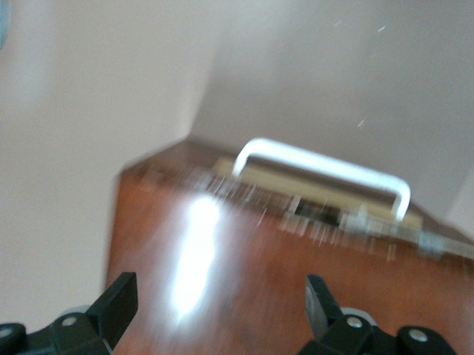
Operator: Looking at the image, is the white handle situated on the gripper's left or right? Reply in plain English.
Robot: The white handle? right.
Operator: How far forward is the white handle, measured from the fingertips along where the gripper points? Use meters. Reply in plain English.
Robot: 0.121 meters ahead.
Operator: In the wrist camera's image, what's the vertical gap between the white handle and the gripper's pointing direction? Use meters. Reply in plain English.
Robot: Go 0.080 meters up.
